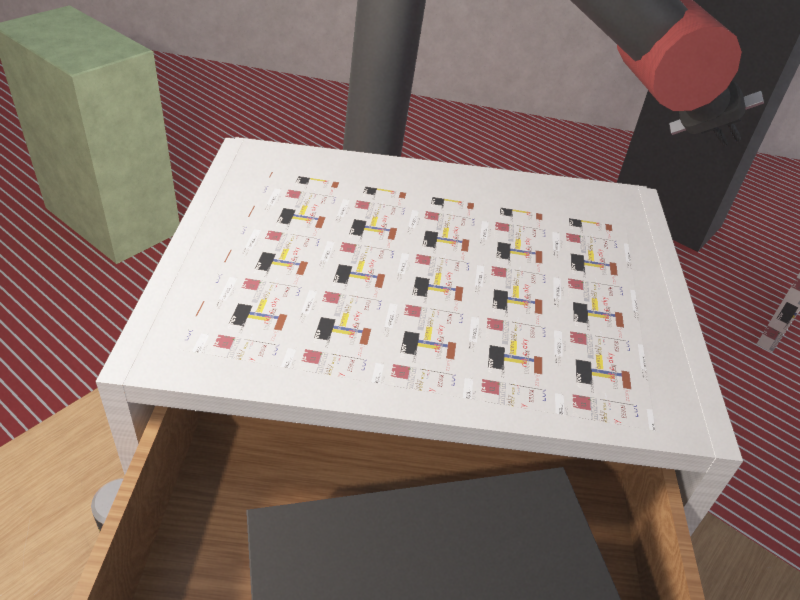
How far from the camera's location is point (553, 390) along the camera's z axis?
1.471 feet

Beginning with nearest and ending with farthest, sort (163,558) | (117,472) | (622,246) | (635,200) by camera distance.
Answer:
1. (163,558)
2. (622,246)
3. (635,200)
4. (117,472)

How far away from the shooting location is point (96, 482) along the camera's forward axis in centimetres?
86.3

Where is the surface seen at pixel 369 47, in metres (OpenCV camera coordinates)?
(-0.031, -0.254, 0.721)

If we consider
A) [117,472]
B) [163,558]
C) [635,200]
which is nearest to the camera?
[163,558]

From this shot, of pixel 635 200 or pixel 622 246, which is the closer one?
pixel 622 246

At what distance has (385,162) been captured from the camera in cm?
62.8

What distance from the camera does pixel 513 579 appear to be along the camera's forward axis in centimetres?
37.9

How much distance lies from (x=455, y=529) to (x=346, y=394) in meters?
0.101

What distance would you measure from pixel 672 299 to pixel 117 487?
21.58 inches

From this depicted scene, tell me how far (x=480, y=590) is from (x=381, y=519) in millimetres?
65

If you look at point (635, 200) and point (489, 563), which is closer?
point (489, 563)

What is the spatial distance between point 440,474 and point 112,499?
0.368m

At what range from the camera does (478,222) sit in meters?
0.573

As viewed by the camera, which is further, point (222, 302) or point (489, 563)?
point (222, 302)

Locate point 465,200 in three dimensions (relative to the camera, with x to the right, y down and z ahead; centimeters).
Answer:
(5.4, -8.3, 59.5)

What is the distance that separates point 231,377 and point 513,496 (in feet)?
0.597

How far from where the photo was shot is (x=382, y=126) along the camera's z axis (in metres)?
0.776

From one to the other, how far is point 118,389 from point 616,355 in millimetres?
316

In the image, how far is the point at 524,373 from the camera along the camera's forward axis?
45.7cm

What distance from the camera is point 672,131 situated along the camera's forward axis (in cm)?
87.6

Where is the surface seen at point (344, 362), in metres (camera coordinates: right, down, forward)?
(-0.035, 0.039, 0.451)

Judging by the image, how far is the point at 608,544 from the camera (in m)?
0.487
